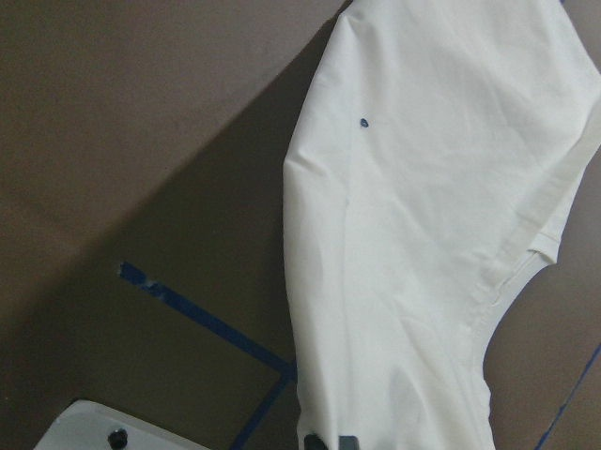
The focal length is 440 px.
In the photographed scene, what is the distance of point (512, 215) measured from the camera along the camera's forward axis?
0.423 meters

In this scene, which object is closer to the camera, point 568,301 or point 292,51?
point 292,51

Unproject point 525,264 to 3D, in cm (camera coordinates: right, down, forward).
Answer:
(22.5, 3.7, 43.7)

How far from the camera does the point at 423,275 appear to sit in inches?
14.77

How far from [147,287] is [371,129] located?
0.641 ft

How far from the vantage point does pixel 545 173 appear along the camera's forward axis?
17.04 inches

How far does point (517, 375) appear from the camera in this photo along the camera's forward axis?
1.548 ft

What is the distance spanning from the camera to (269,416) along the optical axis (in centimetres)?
31.7

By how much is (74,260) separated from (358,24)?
0.239 metres

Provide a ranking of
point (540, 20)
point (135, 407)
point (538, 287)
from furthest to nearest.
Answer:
point (538, 287), point (540, 20), point (135, 407)

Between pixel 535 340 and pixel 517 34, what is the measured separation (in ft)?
1.034

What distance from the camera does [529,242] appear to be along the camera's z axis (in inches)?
17.04

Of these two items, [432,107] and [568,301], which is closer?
[432,107]

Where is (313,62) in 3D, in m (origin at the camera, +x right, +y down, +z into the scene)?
(0.008, -0.113, 0.299)

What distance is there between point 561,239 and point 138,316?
42.2 centimetres

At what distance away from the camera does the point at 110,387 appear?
26.4cm

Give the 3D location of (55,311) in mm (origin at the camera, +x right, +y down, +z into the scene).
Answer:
(-138, 47, 245)

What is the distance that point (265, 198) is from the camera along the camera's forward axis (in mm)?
296

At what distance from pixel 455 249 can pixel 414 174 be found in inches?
3.33

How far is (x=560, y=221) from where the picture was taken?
0.456 meters

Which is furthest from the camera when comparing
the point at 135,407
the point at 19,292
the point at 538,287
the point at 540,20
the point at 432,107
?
the point at 538,287

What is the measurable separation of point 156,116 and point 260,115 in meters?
0.066

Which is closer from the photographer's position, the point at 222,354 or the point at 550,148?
the point at 222,354
